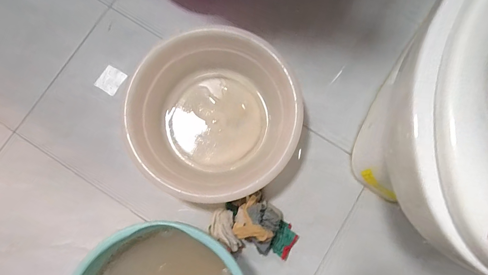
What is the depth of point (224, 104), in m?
0.61
